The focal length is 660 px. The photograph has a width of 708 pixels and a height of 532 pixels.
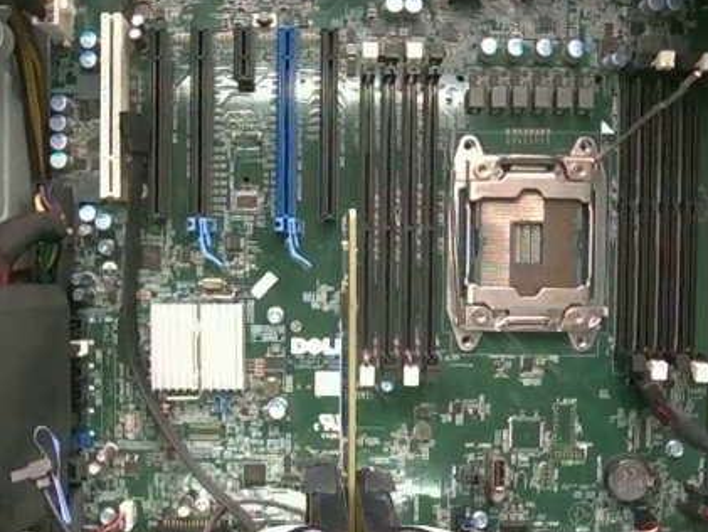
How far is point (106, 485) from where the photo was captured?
0.319 metres

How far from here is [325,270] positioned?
324mm

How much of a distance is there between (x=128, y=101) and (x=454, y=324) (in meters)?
0.192

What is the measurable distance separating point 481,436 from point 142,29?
0.844 ft

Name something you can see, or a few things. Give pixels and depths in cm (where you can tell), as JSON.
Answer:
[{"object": "green motherboard", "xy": [290, 430], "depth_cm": 32.3}, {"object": "ram", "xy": [352, 362]}, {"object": "square CPU socket", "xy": [530, 238], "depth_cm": 32.6}]

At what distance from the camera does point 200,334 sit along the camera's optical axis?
31.6 cm

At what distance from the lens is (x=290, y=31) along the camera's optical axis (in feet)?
1.035

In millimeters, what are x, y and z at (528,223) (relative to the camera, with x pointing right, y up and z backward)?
(84, 21, -326)

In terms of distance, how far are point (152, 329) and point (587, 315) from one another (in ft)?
0.691

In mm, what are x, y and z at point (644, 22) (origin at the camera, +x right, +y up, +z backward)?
(142, 118, -332)

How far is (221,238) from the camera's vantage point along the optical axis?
32.2 cm

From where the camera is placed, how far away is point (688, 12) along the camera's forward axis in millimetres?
333

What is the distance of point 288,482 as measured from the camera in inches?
12.70

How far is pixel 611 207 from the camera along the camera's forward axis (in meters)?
0.330

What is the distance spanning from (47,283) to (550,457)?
25.4 cm

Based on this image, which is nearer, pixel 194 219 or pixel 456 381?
pixel 194 219
